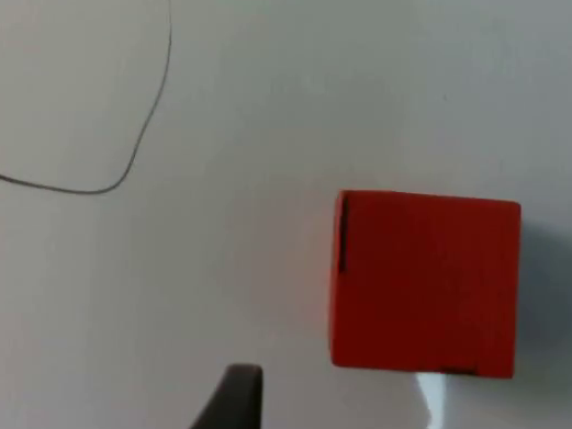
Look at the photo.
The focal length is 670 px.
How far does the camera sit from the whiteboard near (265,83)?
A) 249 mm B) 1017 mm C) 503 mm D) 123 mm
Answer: A
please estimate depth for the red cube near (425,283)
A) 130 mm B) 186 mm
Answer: B
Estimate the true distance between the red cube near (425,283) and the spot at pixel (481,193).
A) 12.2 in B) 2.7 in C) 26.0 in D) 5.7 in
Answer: B
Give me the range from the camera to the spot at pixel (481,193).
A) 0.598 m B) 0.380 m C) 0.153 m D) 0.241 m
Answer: D
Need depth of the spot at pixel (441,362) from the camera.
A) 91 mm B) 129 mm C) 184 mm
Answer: C
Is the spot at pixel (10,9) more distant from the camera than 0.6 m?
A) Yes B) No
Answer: B
